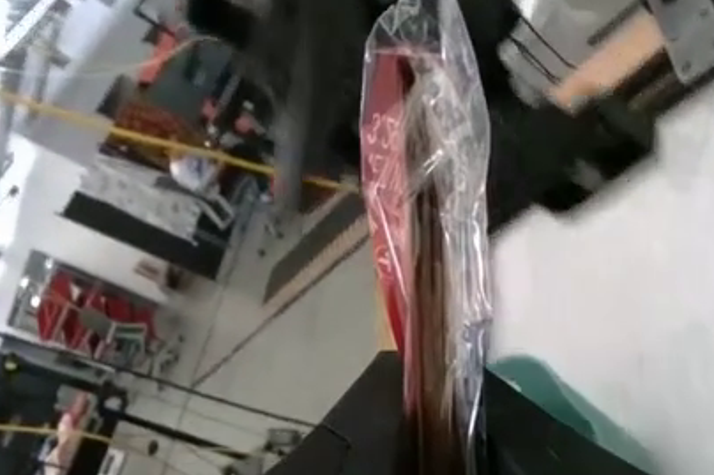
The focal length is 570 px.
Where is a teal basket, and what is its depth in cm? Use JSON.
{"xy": [520, 369], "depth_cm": 40.1}
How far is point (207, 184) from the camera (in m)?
4.544
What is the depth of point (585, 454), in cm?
6.4
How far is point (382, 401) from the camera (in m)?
0.079
